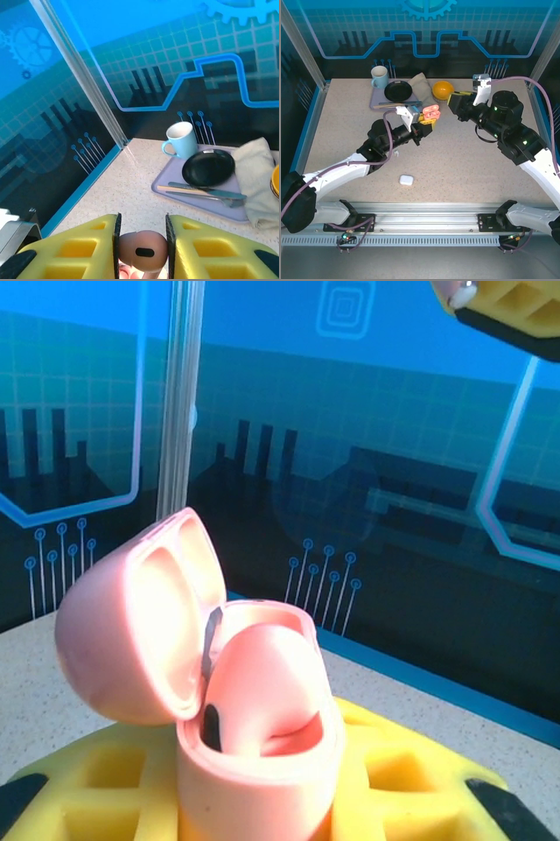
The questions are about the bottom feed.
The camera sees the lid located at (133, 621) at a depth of 4.8 cm.
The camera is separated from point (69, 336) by 56.6 cm.
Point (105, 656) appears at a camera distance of 4.9 cm.
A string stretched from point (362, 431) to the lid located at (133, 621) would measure 65.1 cm.
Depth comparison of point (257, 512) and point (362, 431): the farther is point (257, 512).
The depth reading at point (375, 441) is 65.2 cm.
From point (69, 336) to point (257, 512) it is 37.5 cm.
